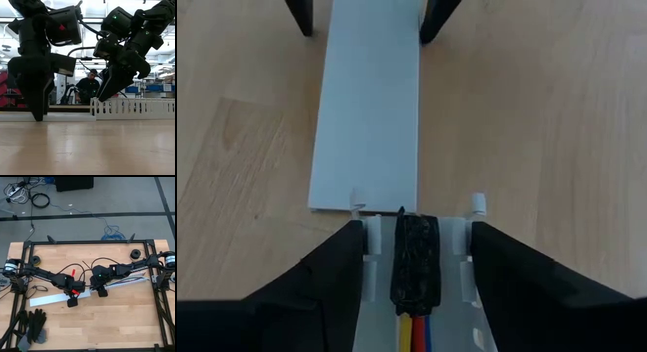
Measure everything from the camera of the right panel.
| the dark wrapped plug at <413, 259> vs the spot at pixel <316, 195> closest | the dark wrapped plug at <413, 259> |
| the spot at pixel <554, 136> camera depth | 17.2cm |
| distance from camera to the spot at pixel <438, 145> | 16.5cm |
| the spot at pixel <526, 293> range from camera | 7.0cm |
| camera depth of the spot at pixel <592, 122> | 17.6cm |
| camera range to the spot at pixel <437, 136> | 16.7cm |
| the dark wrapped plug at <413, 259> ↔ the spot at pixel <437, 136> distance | 7.4cm |
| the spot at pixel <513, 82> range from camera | 18.0cm |
